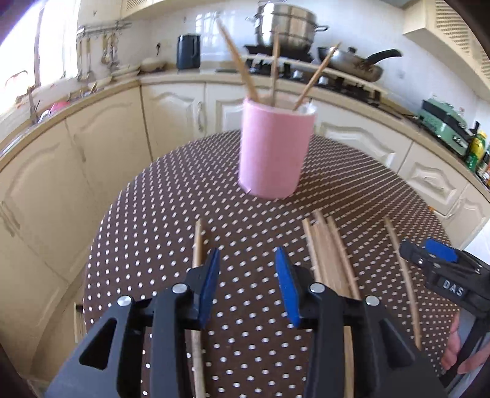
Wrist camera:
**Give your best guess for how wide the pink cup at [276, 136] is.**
about 7.7 centimeters

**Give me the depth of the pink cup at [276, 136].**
about 17.9 centimeters

